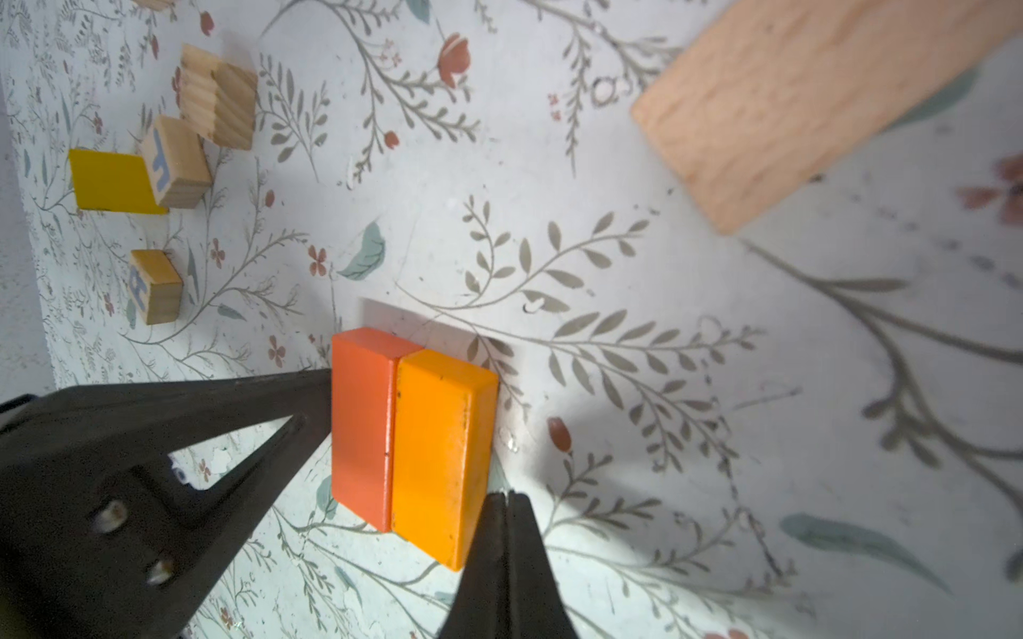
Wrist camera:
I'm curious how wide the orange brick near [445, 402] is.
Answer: 30 mm
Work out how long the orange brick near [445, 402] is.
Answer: 59 mm
